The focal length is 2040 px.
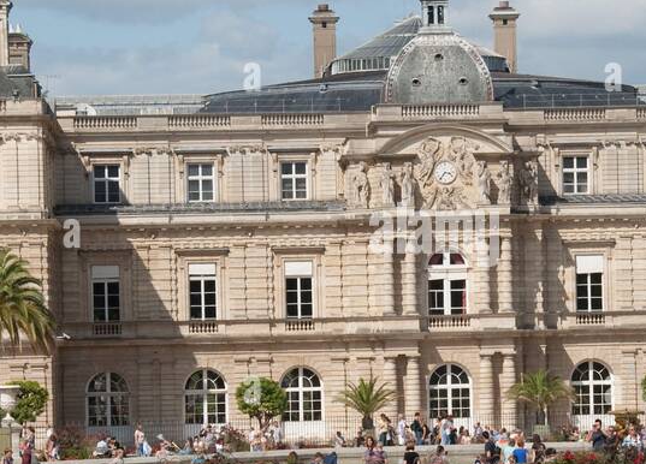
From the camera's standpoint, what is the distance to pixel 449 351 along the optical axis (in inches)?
2806

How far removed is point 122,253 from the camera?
243 feet

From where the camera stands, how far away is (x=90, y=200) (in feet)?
252

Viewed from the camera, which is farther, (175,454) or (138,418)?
(138,418)

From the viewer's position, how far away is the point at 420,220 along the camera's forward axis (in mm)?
71399

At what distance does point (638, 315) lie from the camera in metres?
73.1

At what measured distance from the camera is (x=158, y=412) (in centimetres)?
7290

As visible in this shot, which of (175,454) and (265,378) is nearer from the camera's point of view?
(175,454)

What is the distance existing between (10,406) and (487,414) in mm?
16651

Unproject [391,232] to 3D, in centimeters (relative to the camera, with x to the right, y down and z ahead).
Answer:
(238, 2, 7113)

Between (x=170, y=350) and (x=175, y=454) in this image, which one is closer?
(x=175, y=454)

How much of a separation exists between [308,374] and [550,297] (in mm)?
9139

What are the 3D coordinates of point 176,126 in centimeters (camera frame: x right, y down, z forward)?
(-549, -394, 7718)

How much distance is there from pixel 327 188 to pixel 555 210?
9.04 metres

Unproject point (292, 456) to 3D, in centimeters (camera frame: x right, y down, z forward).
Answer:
(-70, 524, 4770)

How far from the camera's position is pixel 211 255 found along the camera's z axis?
74398 mm

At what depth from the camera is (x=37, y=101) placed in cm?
7003

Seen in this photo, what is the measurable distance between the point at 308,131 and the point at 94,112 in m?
8.57

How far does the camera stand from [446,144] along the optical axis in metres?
71.3

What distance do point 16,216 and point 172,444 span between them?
9.67 metres

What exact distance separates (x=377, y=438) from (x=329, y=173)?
46.2 ft
